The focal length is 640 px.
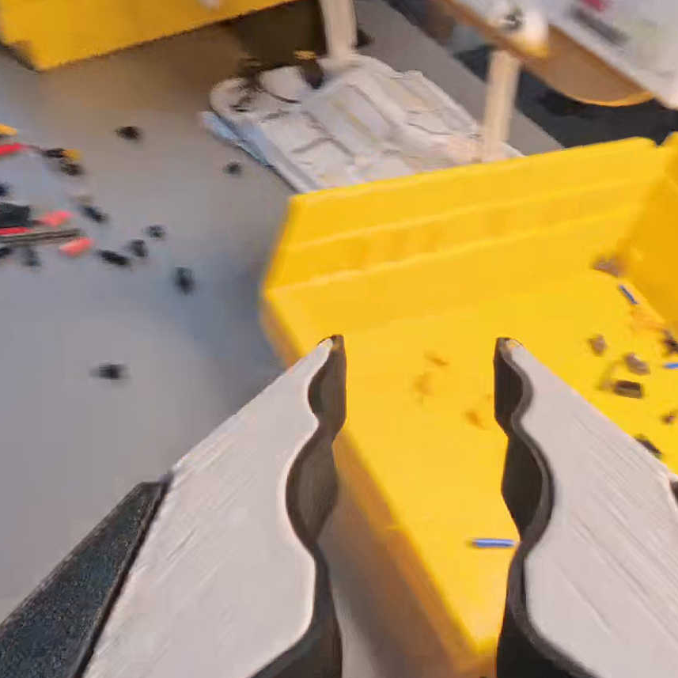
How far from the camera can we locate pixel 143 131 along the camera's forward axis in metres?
0.48

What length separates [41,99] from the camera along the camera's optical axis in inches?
18.87

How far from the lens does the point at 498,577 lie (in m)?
0.30

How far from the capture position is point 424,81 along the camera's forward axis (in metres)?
0.58

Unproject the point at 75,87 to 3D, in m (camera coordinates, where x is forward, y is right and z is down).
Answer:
(0.495, -0.173, -0.167)

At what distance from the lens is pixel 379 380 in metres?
0.37

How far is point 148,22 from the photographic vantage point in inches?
20.79

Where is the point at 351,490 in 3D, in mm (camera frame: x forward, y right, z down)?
(325, 10, 81)

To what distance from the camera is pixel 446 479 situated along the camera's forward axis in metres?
0.33

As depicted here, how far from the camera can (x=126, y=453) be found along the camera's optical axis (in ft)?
1.06

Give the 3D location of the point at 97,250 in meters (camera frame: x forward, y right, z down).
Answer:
(0.405, -0.134, -0.047)

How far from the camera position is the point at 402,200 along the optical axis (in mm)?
332
